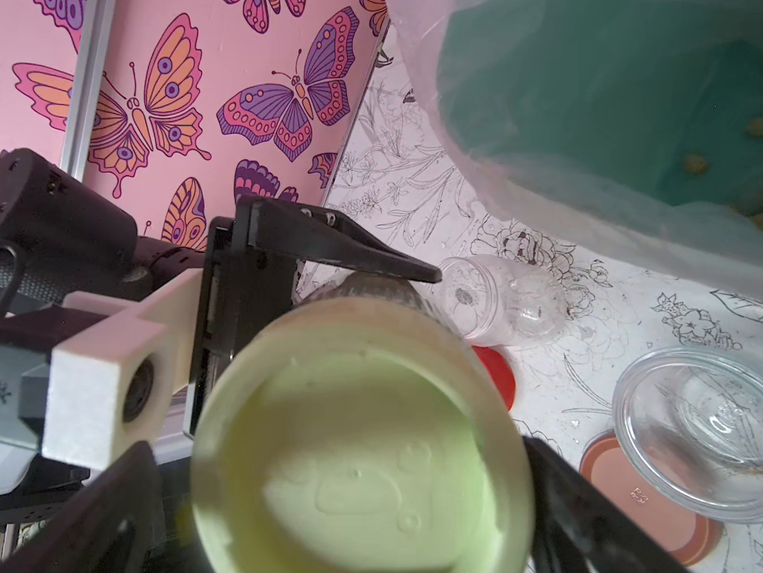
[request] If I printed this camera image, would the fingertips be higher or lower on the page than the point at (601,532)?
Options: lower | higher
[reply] higher
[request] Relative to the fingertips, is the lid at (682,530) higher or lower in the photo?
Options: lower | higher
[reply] lower
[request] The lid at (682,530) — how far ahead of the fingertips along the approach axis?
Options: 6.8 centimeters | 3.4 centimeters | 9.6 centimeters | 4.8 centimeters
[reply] 9.6 centimeters
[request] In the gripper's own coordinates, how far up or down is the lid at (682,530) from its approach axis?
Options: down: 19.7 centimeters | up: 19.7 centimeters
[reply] down: 19.7 centimeters
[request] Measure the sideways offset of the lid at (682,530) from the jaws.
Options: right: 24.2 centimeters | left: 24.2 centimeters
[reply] right: 24.2 centimeters
